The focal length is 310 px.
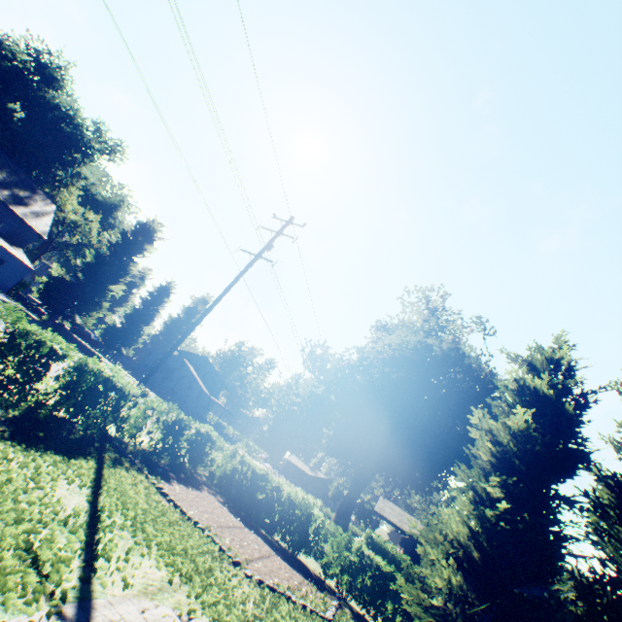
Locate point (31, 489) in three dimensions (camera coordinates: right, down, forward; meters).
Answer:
(-4.48, 2.86, 4.98)

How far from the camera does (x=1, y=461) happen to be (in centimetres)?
501

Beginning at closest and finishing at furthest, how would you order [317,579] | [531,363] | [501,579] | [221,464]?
1. [501,579]
2. [317,579]
3. [531,363]
4. [221,464]

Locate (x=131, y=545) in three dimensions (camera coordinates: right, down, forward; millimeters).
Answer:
(-3083, 4036, 5348)

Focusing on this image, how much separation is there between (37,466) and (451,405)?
27.5m

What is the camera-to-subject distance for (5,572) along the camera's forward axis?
128 inches

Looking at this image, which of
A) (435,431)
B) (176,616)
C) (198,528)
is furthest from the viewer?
(435,431)

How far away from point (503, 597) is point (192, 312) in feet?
262

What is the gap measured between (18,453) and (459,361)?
28897mm

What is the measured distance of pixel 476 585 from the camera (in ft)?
30.4

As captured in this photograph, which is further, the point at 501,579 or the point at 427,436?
the point at 427,436

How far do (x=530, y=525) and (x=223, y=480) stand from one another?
40.0 feet

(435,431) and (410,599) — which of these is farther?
(435,431)

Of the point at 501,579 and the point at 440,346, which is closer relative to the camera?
the point at 501,579

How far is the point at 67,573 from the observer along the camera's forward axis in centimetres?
389

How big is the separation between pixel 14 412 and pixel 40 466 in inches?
91.3

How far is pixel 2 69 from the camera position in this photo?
127 feet

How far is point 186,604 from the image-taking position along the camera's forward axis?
4.93 metres

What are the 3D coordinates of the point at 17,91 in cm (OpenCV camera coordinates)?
(-3816, -2854, 4050)

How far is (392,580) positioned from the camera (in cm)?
1114

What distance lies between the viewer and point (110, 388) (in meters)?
8.62

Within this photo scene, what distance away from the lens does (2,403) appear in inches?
276

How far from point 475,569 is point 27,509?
11.6 meters
